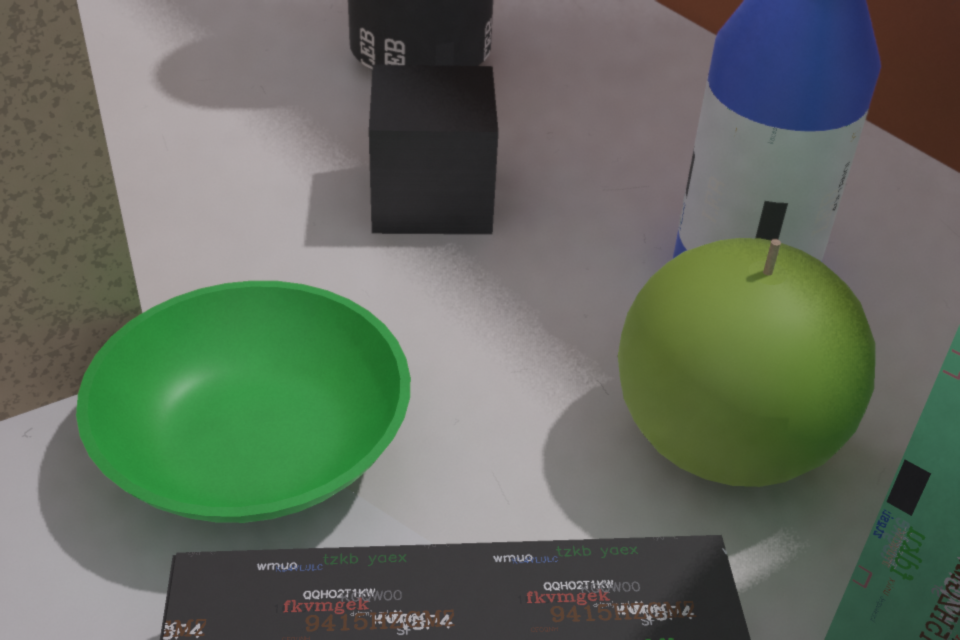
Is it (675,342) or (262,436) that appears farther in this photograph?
(262,436)

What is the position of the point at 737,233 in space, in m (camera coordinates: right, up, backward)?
(0.083, 0.028, -0.371)

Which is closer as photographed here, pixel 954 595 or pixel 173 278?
pixel 954 595

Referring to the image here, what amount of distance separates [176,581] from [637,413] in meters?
0.130

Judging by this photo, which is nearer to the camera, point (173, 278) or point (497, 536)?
point (497, 536)

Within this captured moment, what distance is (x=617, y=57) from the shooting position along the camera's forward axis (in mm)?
519

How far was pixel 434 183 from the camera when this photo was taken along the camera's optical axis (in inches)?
15.88

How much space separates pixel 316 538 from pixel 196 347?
0.076 m

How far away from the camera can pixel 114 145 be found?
452 millimetres

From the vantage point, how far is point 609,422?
35.3 centimetres

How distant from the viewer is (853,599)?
0.913 feet

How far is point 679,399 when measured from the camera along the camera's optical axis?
0.302 m

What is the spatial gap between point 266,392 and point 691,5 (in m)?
0.412

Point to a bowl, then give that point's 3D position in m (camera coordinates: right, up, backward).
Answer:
[243,400], at (-0.071, -0.024, -0.347)

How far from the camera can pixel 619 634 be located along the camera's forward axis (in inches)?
10.33

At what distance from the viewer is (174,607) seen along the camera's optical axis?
0.263 metres

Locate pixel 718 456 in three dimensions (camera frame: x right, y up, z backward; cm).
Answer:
(6.3, -3.6, -30.5)

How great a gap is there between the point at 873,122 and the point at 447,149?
28.9cm
